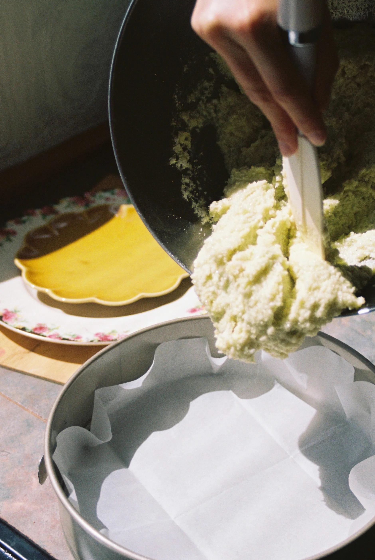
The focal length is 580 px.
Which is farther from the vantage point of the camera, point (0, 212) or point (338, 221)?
point (0, 212)

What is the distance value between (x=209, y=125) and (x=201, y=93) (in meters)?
0.03

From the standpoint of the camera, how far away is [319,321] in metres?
0.44

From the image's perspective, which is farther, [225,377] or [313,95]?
[225,377]

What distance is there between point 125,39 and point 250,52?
16cm

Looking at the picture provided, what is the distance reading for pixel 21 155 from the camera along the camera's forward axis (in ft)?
3.73

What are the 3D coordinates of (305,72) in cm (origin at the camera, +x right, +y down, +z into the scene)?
(8, -13, 37)

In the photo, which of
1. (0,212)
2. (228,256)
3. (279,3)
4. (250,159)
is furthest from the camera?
(0,212)

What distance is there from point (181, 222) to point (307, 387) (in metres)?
0.23

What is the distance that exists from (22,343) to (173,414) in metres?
0.26

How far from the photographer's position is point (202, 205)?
56cm

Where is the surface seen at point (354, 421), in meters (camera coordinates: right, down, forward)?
(0.17, 0.14, 0.58)

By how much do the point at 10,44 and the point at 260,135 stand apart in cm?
68

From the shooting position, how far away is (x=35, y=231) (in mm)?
930

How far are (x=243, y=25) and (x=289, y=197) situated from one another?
17 centimetres

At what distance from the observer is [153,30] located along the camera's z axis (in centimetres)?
50

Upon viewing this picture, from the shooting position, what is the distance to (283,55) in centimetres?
36

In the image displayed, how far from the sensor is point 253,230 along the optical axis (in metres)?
0.49

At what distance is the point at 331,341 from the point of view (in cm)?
58

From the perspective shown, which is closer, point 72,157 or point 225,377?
point 225,377

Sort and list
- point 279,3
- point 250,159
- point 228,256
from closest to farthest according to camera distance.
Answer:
1. point 279,3
2. point 228,256
3. point 250,159

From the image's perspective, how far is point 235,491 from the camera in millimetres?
535

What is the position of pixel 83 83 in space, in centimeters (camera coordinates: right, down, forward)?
(-21, -41, 120)
